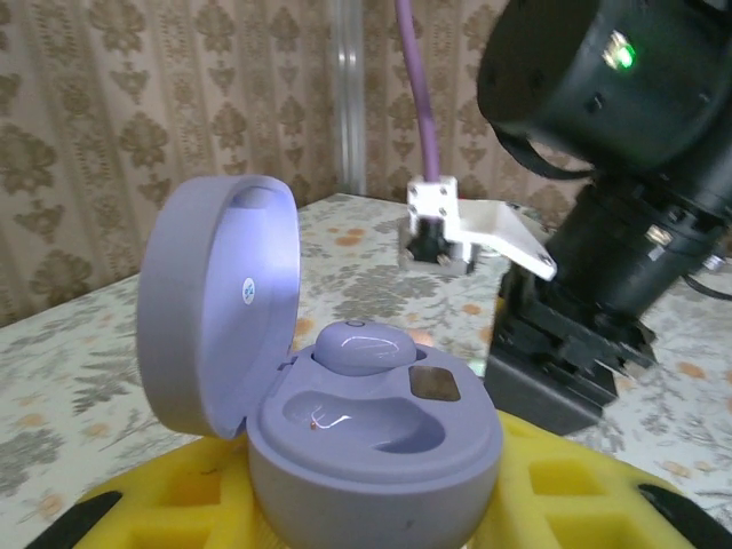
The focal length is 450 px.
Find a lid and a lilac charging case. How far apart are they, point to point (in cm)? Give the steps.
Lid: at (220, 275), depth ≈ 7.2 cm
Lilac charging case: at (374, 435), depth ≈ 6.7 cm
Difference across the image ≈ 3.5 cm
Depth difference = 7.2 - 6.7 = 0.5 cm
Total distance = √(difference across the image² + depth difference²) = √(3.5² + 0.5²) = 3.5 cm
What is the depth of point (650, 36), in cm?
12.8
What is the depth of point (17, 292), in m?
0.48
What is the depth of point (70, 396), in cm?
36.6
